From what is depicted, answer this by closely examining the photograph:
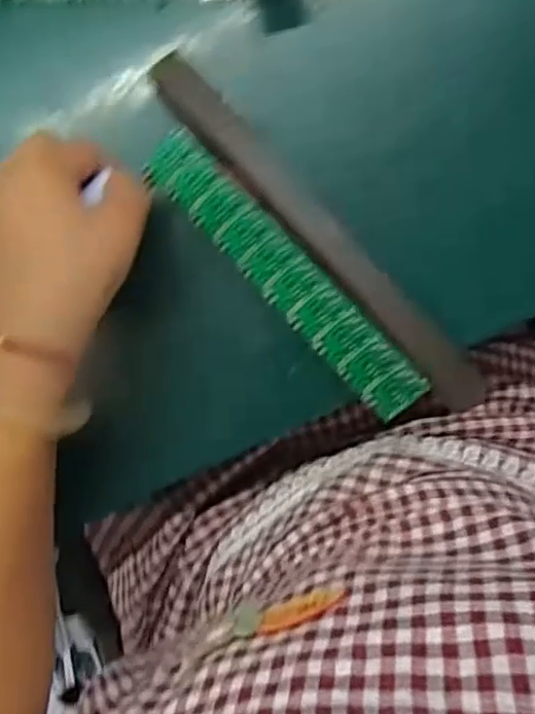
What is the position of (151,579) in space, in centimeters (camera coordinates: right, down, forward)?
(-7.8, 14.9, 43.1)

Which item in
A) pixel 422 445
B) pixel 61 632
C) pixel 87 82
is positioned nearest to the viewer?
pixel 87 82

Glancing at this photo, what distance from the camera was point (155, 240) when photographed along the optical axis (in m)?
0.36

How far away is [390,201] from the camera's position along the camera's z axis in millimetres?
328

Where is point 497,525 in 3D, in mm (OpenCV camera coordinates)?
(102, 74, 297)

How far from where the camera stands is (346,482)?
0.39m

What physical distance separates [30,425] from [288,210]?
0.544 ft

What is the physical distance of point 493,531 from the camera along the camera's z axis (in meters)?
0.30

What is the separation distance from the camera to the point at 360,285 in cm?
33.3

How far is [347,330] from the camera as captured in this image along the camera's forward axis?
0.34 metres

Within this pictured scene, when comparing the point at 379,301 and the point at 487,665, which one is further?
the point at 379,301

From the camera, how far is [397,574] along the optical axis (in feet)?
0.89

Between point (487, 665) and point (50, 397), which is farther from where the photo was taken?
point (50, 397)

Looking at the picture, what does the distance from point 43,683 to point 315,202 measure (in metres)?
0.30

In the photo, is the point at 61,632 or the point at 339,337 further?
the point at 61,632

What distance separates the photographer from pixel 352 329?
0.34 meters

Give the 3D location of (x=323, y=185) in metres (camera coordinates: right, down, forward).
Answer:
(0.029, -0.089, 0.326)

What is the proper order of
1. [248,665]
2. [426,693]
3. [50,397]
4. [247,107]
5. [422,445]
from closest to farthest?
[426,693] < [248,665] < [50,397] < [247,107] < [422,445]

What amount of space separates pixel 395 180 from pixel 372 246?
0.115ft

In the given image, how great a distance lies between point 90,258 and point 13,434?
83mm

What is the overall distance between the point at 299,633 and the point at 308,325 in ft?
0.49

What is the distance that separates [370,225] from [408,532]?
153 millimetres

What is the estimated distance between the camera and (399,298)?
333mm
